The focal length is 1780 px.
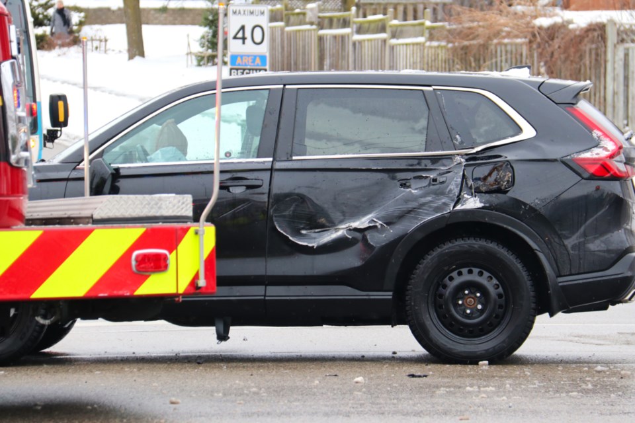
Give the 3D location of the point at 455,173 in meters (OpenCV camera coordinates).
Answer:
(0.87, -0.24, 11.28)

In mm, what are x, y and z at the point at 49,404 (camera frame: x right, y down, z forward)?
(-1466, 1054, 9724)

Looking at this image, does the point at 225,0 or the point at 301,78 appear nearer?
the point at 301,78

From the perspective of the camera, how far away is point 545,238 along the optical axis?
1121cm

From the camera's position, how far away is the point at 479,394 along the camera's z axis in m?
9.92

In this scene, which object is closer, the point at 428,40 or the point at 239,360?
the point at 239,360

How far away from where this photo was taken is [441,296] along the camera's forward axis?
11.4 meters

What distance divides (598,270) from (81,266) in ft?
13.6

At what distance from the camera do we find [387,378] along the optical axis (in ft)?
35.4

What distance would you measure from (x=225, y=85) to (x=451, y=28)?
80.9 feet

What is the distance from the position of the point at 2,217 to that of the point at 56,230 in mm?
252

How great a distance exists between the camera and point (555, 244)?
1122 cm

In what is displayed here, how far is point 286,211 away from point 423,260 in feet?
3.02

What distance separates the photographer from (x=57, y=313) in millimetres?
8773

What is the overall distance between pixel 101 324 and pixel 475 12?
19.7 m

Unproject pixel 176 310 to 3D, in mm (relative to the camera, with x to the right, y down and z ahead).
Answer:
(-877, 617, 11103)

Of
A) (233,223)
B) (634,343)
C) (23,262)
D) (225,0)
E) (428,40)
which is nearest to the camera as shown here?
(23,262)

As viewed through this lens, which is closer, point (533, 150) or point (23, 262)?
point (23, 262)

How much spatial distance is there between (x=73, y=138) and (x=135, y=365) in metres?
26.7

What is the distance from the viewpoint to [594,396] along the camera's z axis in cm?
992

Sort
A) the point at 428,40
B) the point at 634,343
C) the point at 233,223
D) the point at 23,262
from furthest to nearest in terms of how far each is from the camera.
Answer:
the point at 428,40 → the point at 634,343 → the point at 233,223 → the point at 23,262

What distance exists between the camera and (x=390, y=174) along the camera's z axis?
445 inches

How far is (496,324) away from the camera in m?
11.4
